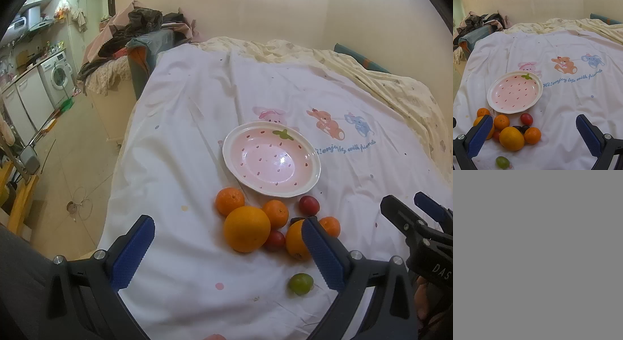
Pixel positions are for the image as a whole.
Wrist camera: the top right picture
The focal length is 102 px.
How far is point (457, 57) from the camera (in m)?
0.683
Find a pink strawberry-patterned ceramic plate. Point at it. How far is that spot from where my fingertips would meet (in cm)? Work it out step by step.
Where the fingertips would meet: pixel (535, 114), depth ≈ 12.9 cm
Pink strawberry-patterned ceramic plate: pixel (514, 93), depth ≈ 36.5 cm
Forward = object depth − fingertip depth = 36.5 − 12.9 = 23.6 cm
Right of the fingertips ≈ -7.3 cm
Down from the fingertips ≈ -1.2 cm
Straight-line distance = √(forward² + right² + down²) = √(23.6² + (-7.3)² + (-1.2)²) = 24.7 cm
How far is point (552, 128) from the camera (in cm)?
24.3
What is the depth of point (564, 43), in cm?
59.6
